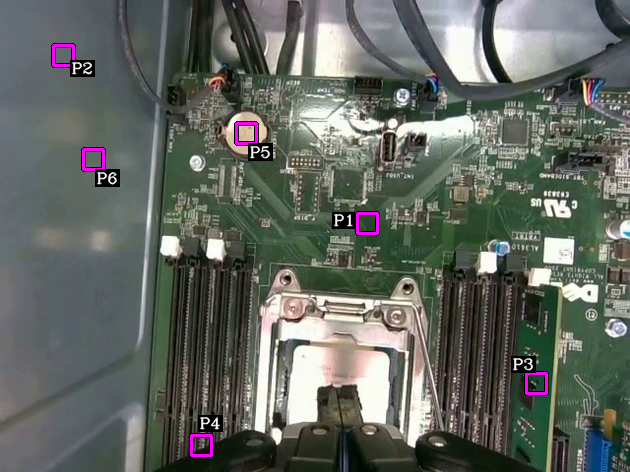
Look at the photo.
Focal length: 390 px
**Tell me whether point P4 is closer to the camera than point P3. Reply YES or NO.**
NO.

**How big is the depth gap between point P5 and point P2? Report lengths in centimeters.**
5.7 centimetres.

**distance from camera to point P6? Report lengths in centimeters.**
13.9 centimetres.

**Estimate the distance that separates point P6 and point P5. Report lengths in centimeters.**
6.6 centimetres.

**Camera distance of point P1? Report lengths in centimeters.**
18.1 centimetres.

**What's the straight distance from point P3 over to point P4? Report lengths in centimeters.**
15.0 centimetres.

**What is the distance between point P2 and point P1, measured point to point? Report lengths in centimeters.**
13.0 centimetres.

